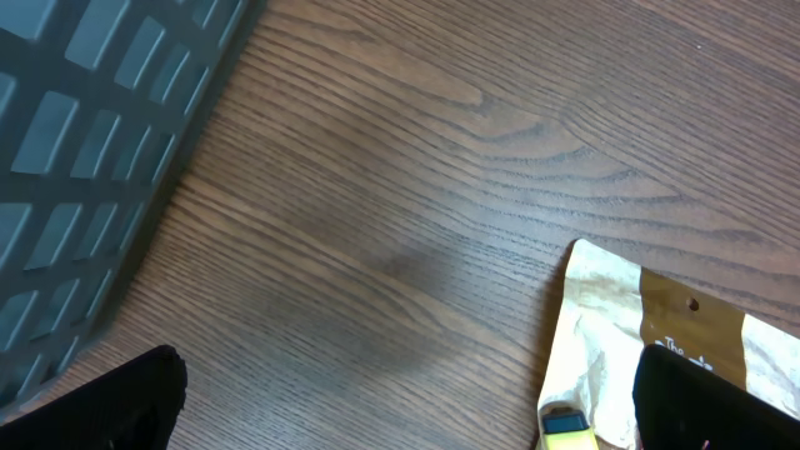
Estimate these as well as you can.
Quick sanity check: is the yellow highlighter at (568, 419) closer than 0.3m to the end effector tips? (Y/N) Y
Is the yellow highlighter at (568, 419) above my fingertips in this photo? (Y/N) N
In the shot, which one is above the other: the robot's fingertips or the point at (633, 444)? the robot's fingertips
